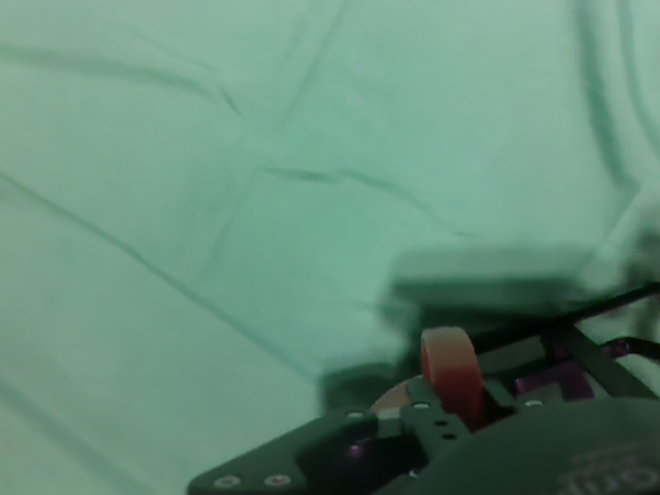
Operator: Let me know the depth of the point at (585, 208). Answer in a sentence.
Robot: The depth is 30.2 cm.
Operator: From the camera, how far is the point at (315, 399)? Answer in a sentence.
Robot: Its depth is about 32.7 cm.
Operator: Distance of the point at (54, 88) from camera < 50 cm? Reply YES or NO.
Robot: YES
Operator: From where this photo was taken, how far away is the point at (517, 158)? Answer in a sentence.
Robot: It's roughly 30.1 cm from the lens.
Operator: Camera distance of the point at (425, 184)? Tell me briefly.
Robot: Around 30.7 cm.
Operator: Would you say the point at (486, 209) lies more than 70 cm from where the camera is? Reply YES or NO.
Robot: NO
